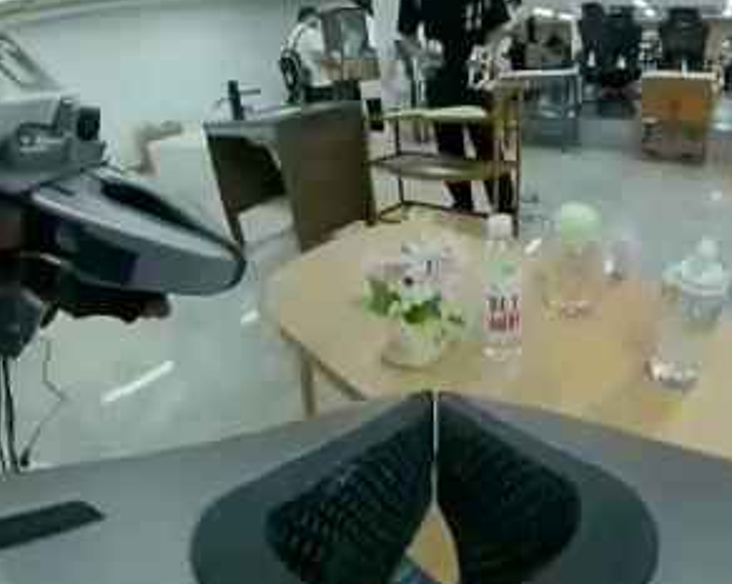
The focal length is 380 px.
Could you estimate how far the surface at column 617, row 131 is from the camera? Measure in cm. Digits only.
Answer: 278.3
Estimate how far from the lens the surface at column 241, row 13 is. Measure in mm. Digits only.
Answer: 4616
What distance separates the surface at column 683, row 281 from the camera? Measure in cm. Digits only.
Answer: 36.7
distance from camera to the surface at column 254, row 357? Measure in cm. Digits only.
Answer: 139.0
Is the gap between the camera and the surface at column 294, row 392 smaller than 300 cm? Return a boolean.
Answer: true
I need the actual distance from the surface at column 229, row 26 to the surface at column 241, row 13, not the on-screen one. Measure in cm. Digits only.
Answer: 26.8
